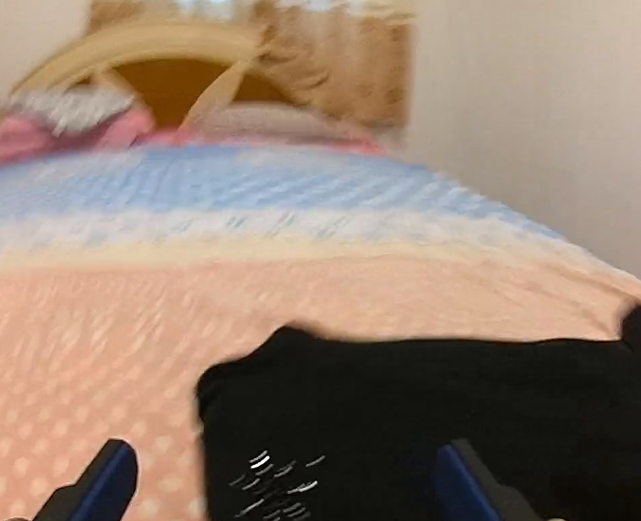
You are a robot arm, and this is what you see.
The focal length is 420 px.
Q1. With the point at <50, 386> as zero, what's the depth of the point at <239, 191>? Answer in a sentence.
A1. The distance from the camera to the point at <239, 191> exceeds that to the point at <50, 386> by 48.8 centimetres.

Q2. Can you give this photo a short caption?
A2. Black cloth on a pastel bedspread

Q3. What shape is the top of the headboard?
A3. A rounded arch

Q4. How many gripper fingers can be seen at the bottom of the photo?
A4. There are two gripper fingers.

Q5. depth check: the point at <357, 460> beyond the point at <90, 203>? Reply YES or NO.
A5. NO

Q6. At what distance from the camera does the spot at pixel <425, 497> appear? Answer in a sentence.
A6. From the viewpoint of this photo, the spot at pixel <425, 497> is 16.8 centimetres away.

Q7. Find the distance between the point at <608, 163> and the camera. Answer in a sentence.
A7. From the lens, the point at <608, 163> is about 122.7 centimetres away.

